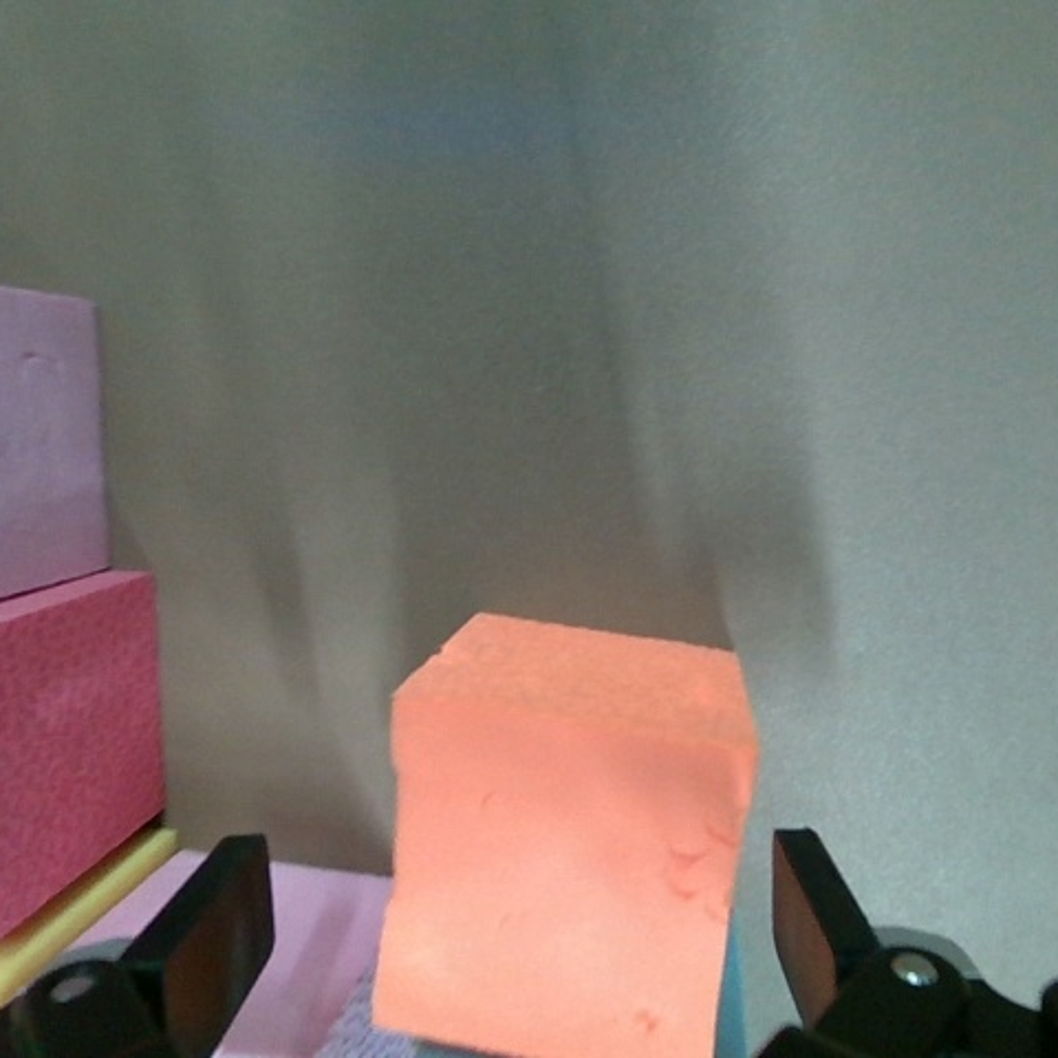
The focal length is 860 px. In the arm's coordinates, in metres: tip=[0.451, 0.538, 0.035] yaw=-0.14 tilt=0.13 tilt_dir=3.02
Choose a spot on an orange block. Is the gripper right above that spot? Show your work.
Orange block: at (567, 851)
Spot straight below the gripper: (524, 842)
Error right in the image ≈ 0.012 m
Error up in the image ≈ 0.011 m
Image right, in the arm's axes = (cos(yaw), sin(yaw)) = (cos(-0.14), sin(-0.14)) = (0.990, -0.140)
Image up, in the arm's axes = (-sin(yaw), cos(yaw)) = (0.140, 0.990)
Move = error right · image right + error up · image up = 0.012 · (0.990, -0.140) + 0.011 · (0.140, 0.990) = (0.013, 0.009) m
Target = tip + move = (0.451, 0.538) + (0.013, 0.009) = (0.464, 0.547) m
Distance to move = √(0.013² + 0.009²) = 0.016 m
Lined up (within 0.02 m)? 0.016 < 0.02, so yes
